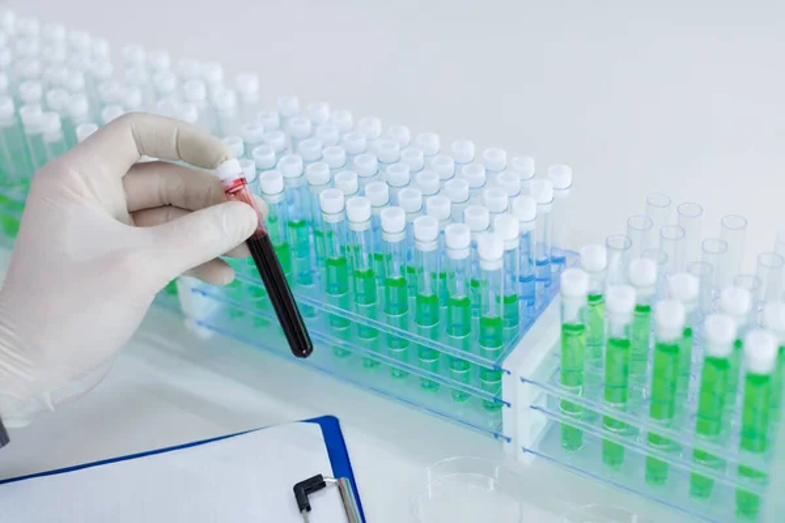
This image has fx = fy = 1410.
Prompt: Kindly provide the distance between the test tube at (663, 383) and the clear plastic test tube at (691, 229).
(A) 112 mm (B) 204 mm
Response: (A) 112 mm

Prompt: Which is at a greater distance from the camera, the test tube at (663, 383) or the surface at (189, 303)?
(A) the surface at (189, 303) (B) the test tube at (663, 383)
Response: (A) the surface at (189, 303)

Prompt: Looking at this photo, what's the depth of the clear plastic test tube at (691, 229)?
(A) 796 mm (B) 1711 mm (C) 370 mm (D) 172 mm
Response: (A) 796 mm

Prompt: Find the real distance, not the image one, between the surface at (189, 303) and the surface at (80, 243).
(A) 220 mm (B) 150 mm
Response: (B) 150 mm

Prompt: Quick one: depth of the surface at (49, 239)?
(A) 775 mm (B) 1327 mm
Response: (A) 775 mm

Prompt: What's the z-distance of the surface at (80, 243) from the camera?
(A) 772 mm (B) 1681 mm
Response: (A) 772 mm

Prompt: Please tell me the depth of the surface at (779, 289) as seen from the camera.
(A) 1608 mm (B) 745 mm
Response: (B) 745 mm

